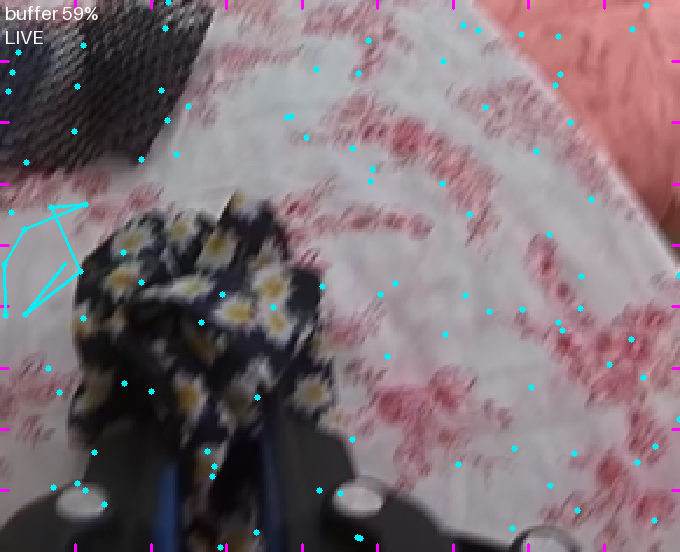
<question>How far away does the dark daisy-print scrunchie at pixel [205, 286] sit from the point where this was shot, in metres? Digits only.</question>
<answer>0.102</answer>
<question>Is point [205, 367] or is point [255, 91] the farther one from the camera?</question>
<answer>point [255, 91]</answer>
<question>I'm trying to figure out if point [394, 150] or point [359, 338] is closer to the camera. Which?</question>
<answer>point [359, 338]</answer>
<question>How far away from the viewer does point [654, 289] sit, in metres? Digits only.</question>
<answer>0.163</answer>
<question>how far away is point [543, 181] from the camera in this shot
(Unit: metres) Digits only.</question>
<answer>0.188</answer>
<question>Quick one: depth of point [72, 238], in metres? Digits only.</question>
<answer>0.172</answer>
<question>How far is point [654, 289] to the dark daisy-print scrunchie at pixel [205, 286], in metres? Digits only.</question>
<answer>0.132</answer>
